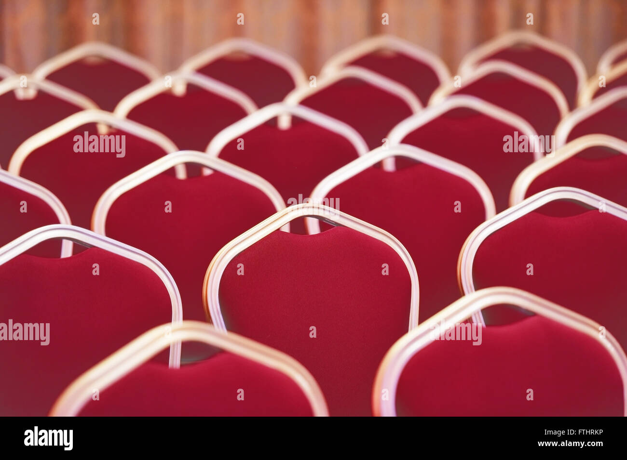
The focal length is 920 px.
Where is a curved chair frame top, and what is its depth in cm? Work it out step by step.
Pixel: (179, 336)
Endpoints: (61, 394), (296, 361)
Span in the image = sqrt((296 - 61)^2 + (394 - 361)^2) = 237 px
Physical span: about 35.6 cm
Distance = focal length * physical span / span in the image = 920 * 35.6 / 237 = 138.2 cm
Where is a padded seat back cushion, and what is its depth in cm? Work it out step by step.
Pixel: (203, 390)
Endpoints: (88, 401), (301, 390)
Span in the image = sqrt((301 - 88)^2 + (401 - 390)^2) = 213 px
Physical span: about 31.9 cm
Distance = focal length * physical span / span in the image = 920 * 31.9 / 213 = 137.8 cm
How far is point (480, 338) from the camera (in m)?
1.48
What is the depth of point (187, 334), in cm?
139.7
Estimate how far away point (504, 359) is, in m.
1.48
